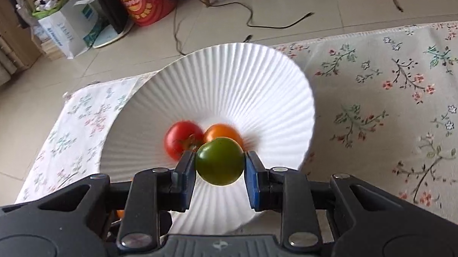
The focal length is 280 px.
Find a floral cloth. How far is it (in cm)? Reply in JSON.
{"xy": [421, 110], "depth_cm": 20.0}
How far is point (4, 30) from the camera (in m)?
1.591
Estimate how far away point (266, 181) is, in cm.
10.3
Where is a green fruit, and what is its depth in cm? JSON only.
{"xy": [220, 158], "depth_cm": 13.6}
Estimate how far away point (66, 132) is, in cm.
39.4
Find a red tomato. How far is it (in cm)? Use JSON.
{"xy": [184, 136], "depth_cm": 23.9}
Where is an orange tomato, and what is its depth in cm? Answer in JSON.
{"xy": [218, 129], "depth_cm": 23.2}
